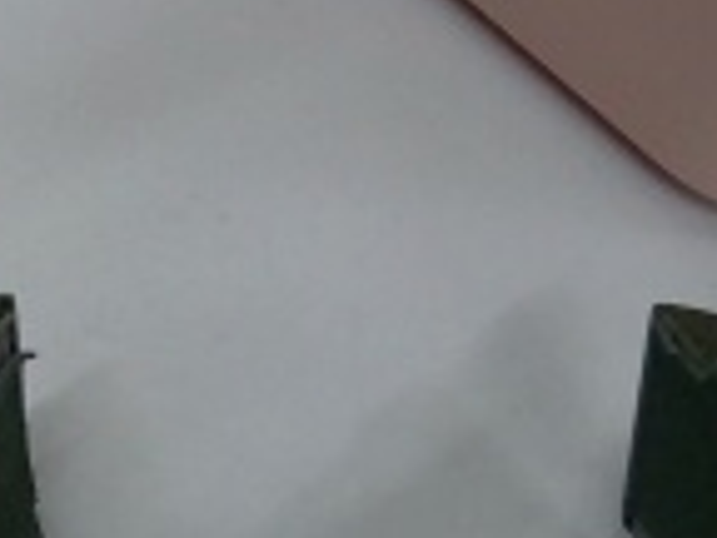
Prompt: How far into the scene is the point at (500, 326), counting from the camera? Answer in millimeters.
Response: It's 129 mm away.

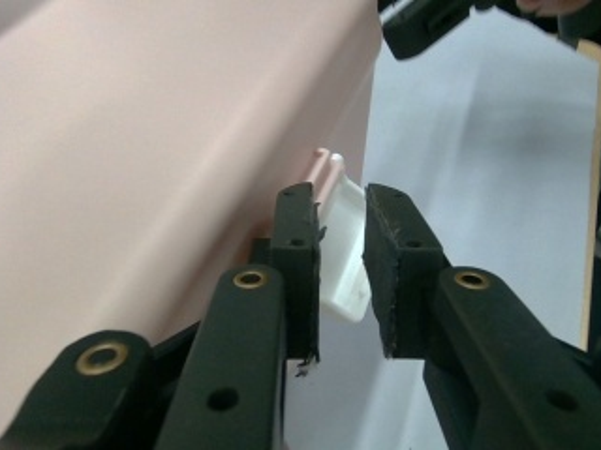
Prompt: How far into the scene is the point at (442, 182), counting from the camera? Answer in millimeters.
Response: It's 287 mm away.

